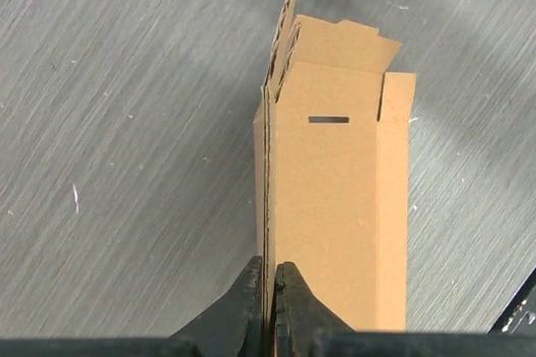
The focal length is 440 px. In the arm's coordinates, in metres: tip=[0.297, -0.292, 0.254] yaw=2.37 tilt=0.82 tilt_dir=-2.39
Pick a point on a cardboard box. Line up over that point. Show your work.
Cardboard box: pixel (332, 115)
Going straight down, the gripper lands at: (259, 219)
Gap right in the picture ~ 0.046 m
Gap up in the picture ~ 0.074 m
Picture right, in the arm's axes = (cos(yaw), sin(yaw)) = (cos(2.37), sin(2.37)) = (-0.717, 0.697)
Picture up, in the arm's axes = (-sin(yaw), cos(yaw)) = (-0.697, -0.717)
Move = gap right * picture right + gap up * picture up = 0.046 * (-0.717, 0.697) + 0.074 * (-0.697, -0.717) = (-0.085, -0.021) m
New position = tip + move = (0.297, -0.292) + (-0.085, -0.021) = (0.212, -0.313) m
Length of the move = sqrt((-0.085)**2 + (-0.021)**2) = 0.088 m
Already lined up (within 0.02 m)? 0.088 >= 0.02, so no
